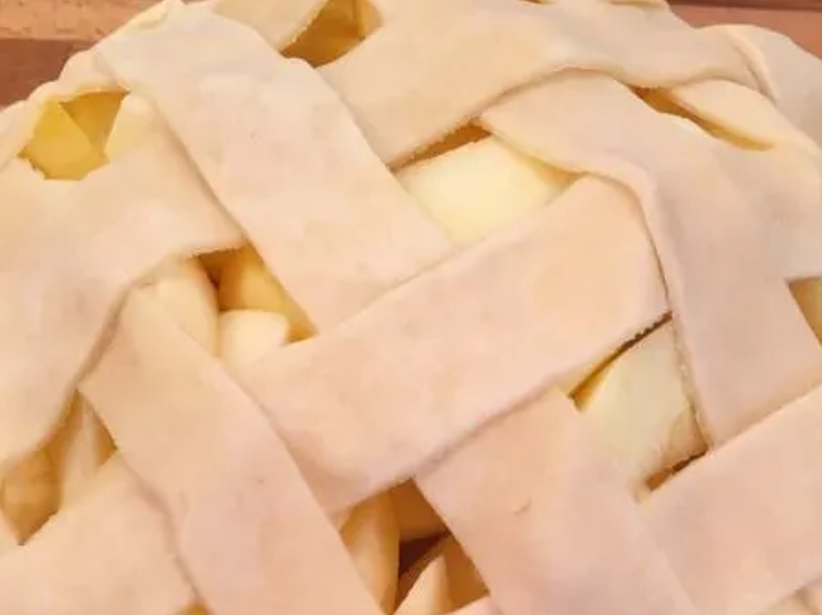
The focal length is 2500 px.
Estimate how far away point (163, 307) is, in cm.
55.4
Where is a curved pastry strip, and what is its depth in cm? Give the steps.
Position in the image: (464, 343)
Endpoints: (289, 442), (647, 238)
Span in pixels = √((647 − 289)² + (442 − 238)²) = 412 px
True span ≈ 8.9 cm
Distance = focal length × true span / span in pixels = 2500 × 8.9 / 412 = 54.0 cm
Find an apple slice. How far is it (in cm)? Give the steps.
Position in the image: (481, 187)
Endpoints: (408, 190), (569, 181)
Span in pixels = √((569 − 408)² + (190 − 181)²) = 161 px
True span ≈ 3.6 cm
Distance = focal length × true span / span in pixels = 2500 × 3.6 / 161 = 55.9 cm
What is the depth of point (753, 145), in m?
0.602
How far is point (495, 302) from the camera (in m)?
0.547
